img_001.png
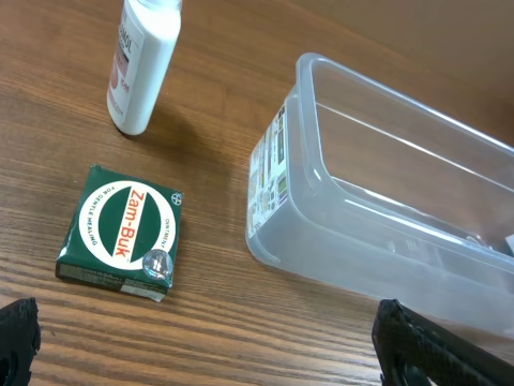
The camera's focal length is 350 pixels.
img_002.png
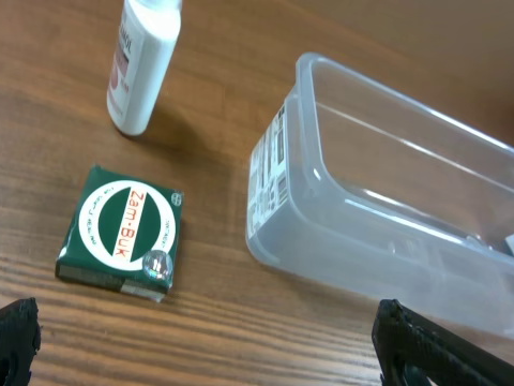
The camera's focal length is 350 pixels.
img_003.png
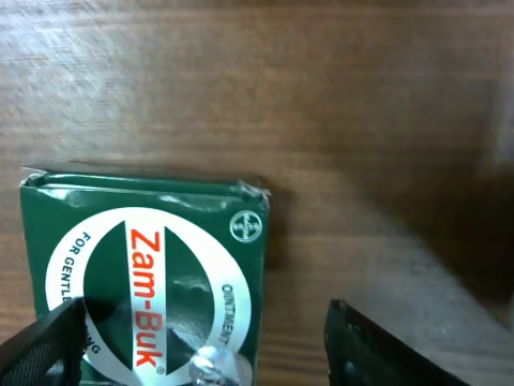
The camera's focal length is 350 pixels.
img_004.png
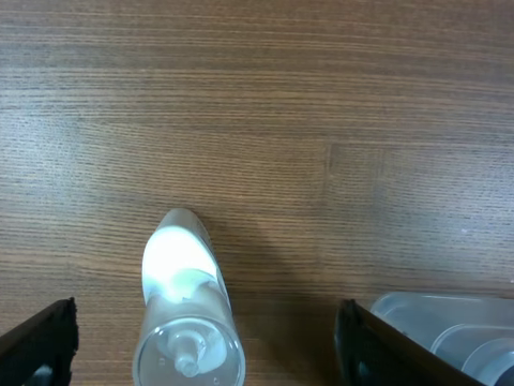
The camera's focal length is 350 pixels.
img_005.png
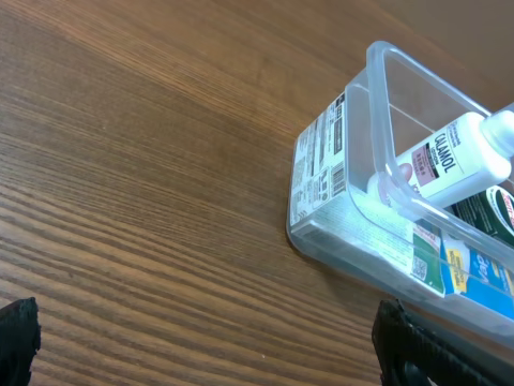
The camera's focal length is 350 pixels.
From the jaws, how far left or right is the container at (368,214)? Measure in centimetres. right: 10.2 centimeters
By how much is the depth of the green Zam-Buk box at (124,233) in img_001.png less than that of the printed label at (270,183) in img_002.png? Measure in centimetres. 4.1 centimeters
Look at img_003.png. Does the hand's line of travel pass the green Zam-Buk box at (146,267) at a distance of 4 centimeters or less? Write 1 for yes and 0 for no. 1
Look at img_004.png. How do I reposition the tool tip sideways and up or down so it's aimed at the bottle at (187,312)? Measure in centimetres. left: 0.4 centimeters / up: 0.3 centimeters
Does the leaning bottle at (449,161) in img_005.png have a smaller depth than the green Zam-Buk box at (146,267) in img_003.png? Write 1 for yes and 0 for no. 0
